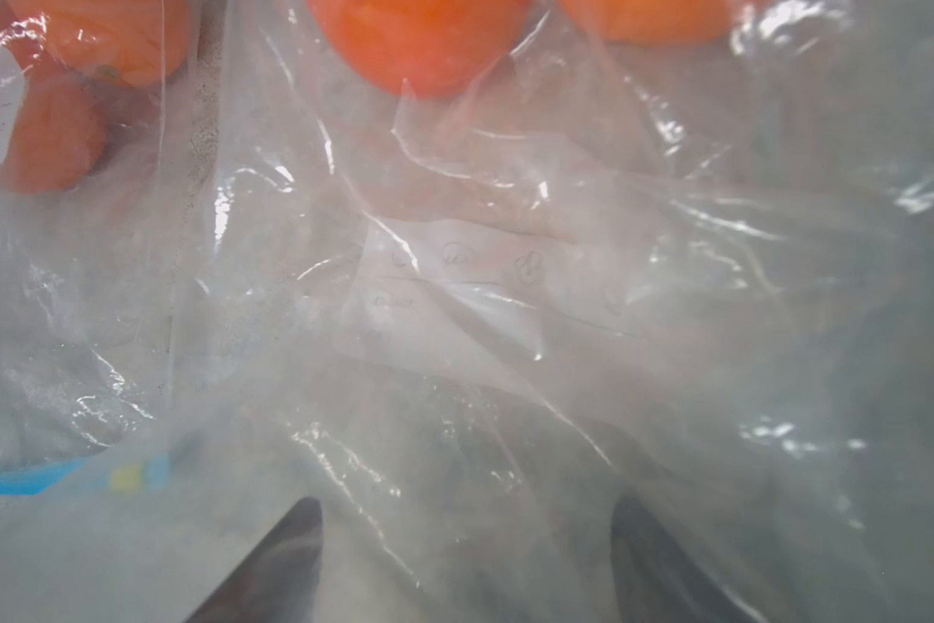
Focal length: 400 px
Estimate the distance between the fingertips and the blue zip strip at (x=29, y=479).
23.6 centimetres
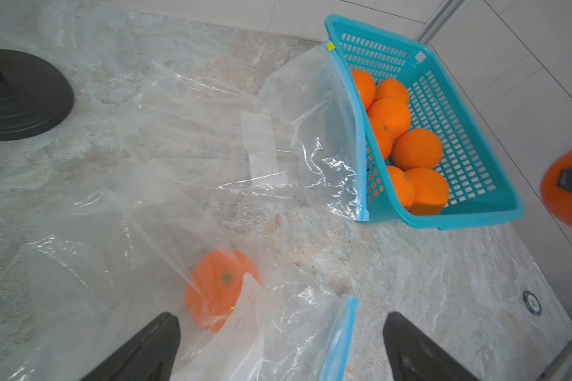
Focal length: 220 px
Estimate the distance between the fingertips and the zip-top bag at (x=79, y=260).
23.0 centimetres
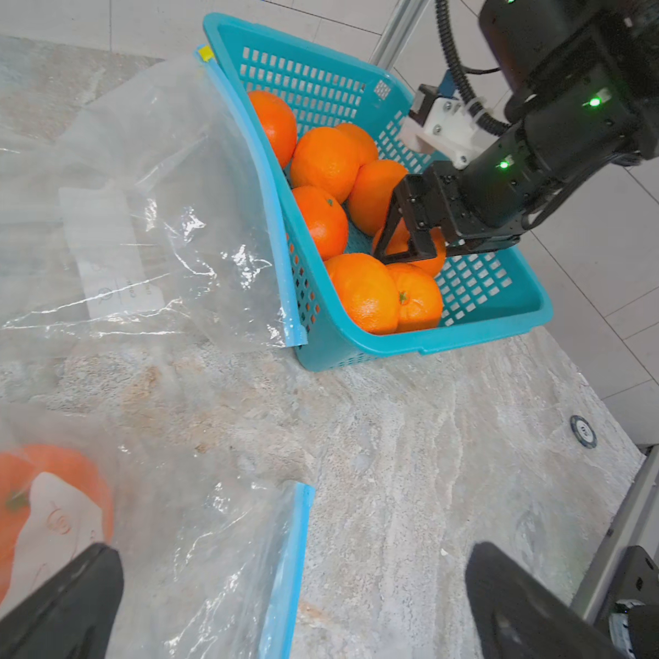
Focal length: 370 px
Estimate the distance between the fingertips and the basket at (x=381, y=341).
16.3 centimetres
